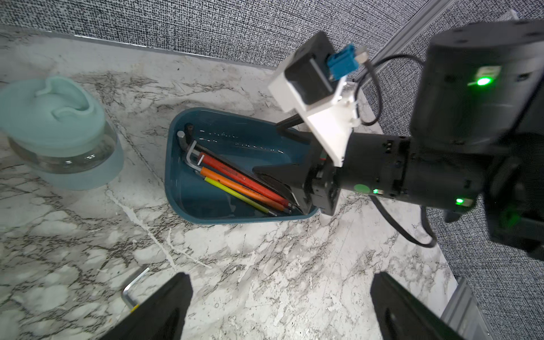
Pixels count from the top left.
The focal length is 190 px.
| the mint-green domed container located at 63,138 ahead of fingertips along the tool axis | 10 centimetres |
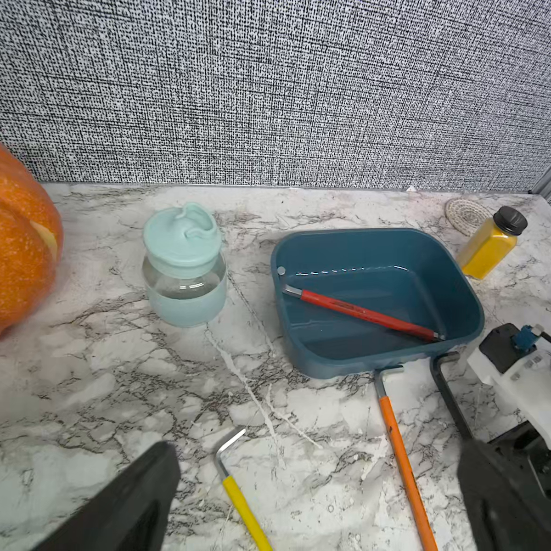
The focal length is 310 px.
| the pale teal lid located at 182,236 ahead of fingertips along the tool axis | 19 centimetres |
